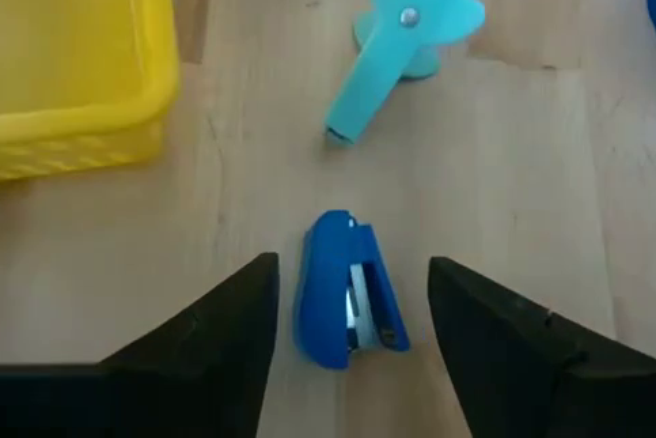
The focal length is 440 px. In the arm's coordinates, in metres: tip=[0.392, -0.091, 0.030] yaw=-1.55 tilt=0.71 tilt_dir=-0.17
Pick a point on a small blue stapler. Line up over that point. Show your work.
Small blue stapler: pixel (347, 287)
Spot straight below the gripper: (352, 275)
Gap right in the image ~ -0.001 m
Gap up in the image ~ -0.003 m
Image right, in the arm's axes = (cos(yaw), sin(yaw)) = (cos(-1.55), sin(-1.55)) = (0.021, -1.000)
Image up, in the arm's axes = (-sin(yaw), cos(yaw)) = (1.000, 0.021)
Move = gap right * image right + gap up * image up = -0.001 * (0.021, -1.000) + (-0.003) * (1.000, 0.021) = (-0.003, 0.001) m
Target = tip + move = (0.392, -0.091) + (-0.003, 0.001) = (0.389, -0.090) m
Length of the move = sqrt((-0.003)**2 + 0.001**2) = 0.003 m
Lined up to begin with (within 0.02 m)? 0.003 < 0.02, so yes
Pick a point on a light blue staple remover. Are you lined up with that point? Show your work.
Light blue staple remover: pixel (401, 31)
Spot straight below the gripper: (352, 275)
Gap right in the image ~ 0.009 m
Gap up in the image ~ 0.059 m
Image right, in the arm's axes = (cos(yaw), sin(yaw)) = (cos(-1.55), sin(-1.55)) = (0.021, -1.000)
Image up, in the arm's axes = (-sin(yaw), cos(yaw)) = (1.000, 0.021)
Move = gap right * image right + gap up * image up = 0.009 * (0.021, -1.000) + 0.059 * (1.000, 0.021) = (0.059, -0.008) m
Target = tip + move = (0.392, -0.091) + (0.059, -0.008) = (0.451, -0.099) m
Length of the move = sqrt(0.059**2 + (-0.008)**2) = 0.060 m
Lined up (within 0.02 m)? 0.060 >= 0.02, so no
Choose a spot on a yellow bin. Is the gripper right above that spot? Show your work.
Yellow bin: pixel (12, 71)
Spot straight below the gripper: (352, 275)
Gap right in the image ~ -0.097 m
Gap up in the image ~ 0.059 m
Image right, in the arm's axes = (cos(yaw), sin(yaw)) = (cos(-1.55), sin(-1.55)) = (0.021, -1.000)
Image up, in the arm's axes = (-sin(yaw), cos(yaw)) = (1.000, 0.021)
Move = gap right * image right + gap up * image up = -0.097 * (0.021, -1.000) + 0.059 * (1.000, 0.021) = (0.057, 0.098) m
Target = tip + move = (0.392, -0.091) + (0.057, 0.098) = (0.449, 0.007) m
Length of the move = sqrt(0.057**2 + 0.098**2) = 0.113 m
Lined up (within 0.02 m)? 0.113 >= 0.02, so no
